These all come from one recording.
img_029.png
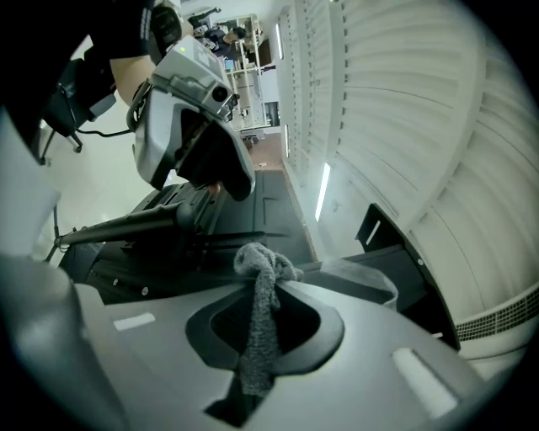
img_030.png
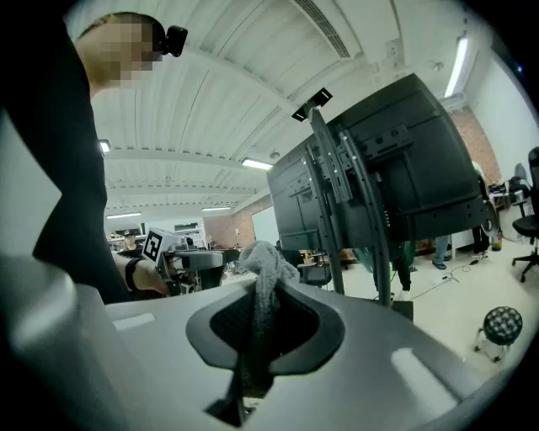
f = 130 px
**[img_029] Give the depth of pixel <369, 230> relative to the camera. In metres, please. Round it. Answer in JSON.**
{"result_m": 0.2}

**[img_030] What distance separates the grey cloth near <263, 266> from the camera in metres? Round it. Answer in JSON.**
{"result_m": 0.1}

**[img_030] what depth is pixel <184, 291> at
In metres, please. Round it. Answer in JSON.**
{"result_m": 0.2}

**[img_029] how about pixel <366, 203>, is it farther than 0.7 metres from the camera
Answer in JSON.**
{"result": true}

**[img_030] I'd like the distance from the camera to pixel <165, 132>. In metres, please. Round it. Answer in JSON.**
{"result_m": 1.4}

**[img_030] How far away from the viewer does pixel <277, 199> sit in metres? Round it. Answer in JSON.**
{"result_m": 1.0}

